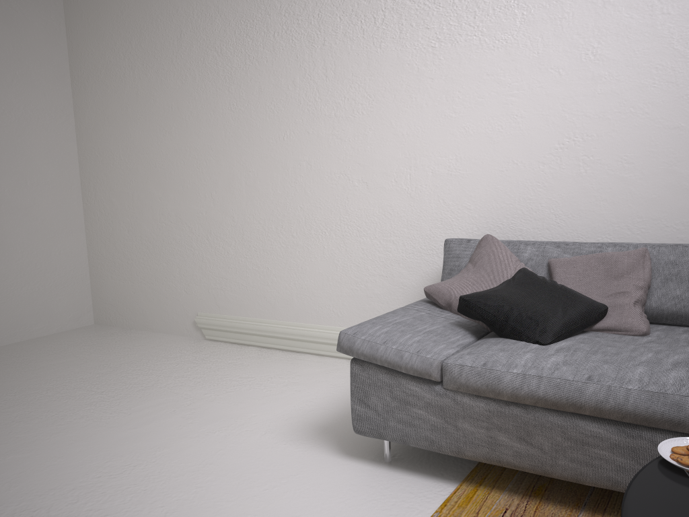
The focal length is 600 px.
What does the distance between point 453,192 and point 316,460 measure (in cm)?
154

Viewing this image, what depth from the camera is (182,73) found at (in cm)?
402

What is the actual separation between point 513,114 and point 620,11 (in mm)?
621

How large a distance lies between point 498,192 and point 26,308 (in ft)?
11.7

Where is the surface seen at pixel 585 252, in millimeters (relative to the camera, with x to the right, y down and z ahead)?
(910, -30, 2495)

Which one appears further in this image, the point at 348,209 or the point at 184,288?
the point at 184,288

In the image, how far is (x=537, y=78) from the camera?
282cm

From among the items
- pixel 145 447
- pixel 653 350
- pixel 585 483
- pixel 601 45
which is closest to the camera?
pixel 585 483

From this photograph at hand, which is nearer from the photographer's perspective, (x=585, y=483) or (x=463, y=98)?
(x=585, y=483)

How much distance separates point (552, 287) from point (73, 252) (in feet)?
12.8

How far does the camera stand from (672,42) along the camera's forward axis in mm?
2518

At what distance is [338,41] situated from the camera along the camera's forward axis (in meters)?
3.36

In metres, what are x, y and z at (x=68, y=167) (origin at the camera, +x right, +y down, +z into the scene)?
(-2.35, -0.72, 4.67)

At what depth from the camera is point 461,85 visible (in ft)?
9.91

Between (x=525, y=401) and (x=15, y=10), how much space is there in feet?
14.8

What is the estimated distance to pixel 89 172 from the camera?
184 inches

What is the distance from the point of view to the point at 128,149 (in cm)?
441

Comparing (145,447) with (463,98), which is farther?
(463,98)

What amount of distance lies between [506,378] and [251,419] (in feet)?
4.36

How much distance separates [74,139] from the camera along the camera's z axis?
4706 millimetres

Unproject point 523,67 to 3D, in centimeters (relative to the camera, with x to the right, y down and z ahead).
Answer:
(74, -92, 285)

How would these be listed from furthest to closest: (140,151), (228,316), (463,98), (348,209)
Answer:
(140,151) > (228,316) > (348,209) > (463,98)

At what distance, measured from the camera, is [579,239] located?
281 cm
